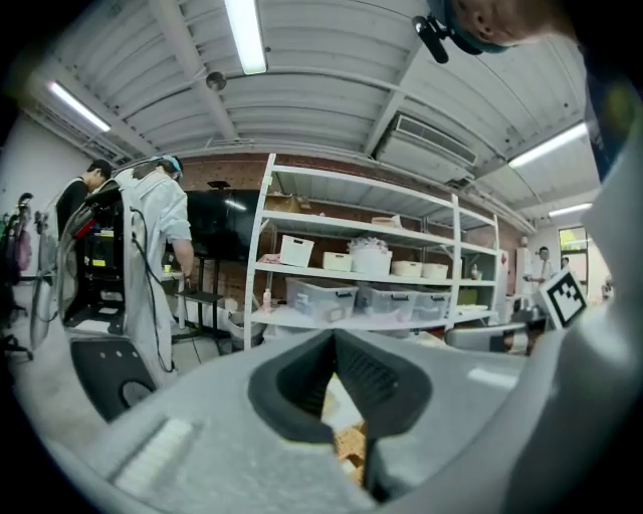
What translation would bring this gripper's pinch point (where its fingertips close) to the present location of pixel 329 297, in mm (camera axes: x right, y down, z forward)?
(0, 260, 1003)

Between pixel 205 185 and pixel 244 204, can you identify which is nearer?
pixel 244 204

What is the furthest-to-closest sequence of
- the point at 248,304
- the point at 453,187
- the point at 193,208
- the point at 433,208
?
the point at 453,187
the point at 433,208
the point at 193,208
the point at 248,304

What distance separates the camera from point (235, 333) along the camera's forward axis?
1.23 m

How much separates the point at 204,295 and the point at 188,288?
218mm

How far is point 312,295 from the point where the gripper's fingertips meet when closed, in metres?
1.08

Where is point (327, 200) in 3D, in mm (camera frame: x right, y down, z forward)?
(-12, -675, 1775)

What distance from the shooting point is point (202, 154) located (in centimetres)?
162.5

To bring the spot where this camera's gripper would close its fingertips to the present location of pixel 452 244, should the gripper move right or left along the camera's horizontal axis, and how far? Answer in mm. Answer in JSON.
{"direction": "right", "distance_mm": 1292}

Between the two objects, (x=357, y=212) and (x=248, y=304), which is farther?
(x=357, y=212)

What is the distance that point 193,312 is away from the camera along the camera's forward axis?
59.95 inches

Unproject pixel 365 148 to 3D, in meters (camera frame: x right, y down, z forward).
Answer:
(0.514, -1.496, 1.815)

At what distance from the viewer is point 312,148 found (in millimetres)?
1721

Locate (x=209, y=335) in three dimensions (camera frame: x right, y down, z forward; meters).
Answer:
(-1.344, 0.910, 1.350)

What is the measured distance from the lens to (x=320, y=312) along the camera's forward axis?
112.8cm

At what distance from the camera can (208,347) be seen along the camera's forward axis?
120.4 cm

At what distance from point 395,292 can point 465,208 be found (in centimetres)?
245.0

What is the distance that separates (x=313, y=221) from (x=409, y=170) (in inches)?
69.88

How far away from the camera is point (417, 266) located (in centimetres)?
134.6

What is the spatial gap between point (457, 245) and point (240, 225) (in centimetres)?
219.3

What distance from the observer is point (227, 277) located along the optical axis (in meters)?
1.65

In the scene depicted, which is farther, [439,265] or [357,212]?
[357,212]

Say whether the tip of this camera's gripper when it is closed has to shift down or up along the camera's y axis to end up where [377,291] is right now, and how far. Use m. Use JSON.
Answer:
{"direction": "down", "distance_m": 0.248}

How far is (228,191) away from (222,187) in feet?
0.77

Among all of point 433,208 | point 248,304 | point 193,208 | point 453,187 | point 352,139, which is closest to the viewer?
point 248,304

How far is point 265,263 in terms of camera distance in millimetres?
1109

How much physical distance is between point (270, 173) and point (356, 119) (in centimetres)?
133.2
